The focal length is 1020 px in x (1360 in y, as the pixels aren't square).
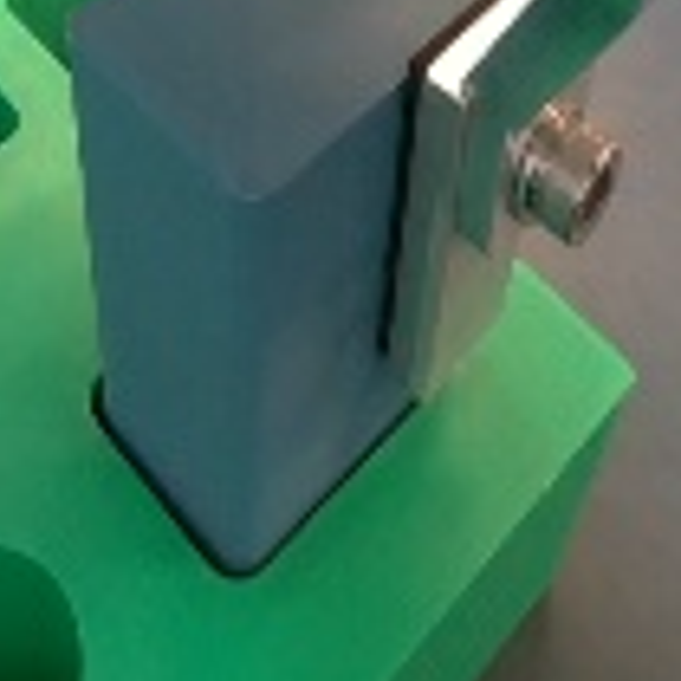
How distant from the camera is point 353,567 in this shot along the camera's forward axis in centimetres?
14.2

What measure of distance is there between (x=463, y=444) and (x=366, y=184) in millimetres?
47

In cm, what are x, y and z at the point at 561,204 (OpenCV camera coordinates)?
(2.4, -1.1, 11.5)

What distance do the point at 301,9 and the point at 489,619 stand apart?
0.282ft

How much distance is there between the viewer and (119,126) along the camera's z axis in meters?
0.111

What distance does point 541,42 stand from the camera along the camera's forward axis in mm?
114

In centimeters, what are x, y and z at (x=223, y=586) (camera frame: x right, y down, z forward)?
(-1.6, 2.6, 13.8)

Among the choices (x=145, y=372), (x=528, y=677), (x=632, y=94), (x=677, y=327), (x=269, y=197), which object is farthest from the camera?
(x=632, y=94)

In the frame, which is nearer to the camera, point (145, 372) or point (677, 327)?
point (145, 372)

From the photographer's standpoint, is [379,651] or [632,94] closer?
[379,651]

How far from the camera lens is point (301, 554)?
0.466 feet

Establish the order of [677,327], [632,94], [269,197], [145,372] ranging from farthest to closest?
[632,94] > [677,327] > [145,372] > [269,197]

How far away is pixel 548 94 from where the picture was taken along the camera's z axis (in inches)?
4.47

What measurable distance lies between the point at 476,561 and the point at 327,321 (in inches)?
1.55

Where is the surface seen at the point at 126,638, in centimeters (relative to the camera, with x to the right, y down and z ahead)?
(-2.9, 3.0, 13.2)

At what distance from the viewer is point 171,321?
0.395 ft

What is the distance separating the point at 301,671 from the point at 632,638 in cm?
9.1

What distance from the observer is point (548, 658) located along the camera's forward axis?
195 millimetres

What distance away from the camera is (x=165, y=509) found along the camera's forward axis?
0.469 feet

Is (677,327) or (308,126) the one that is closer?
(308,126)

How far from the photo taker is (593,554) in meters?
0.208

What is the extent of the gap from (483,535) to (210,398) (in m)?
0.047

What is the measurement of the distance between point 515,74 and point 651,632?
117 mm
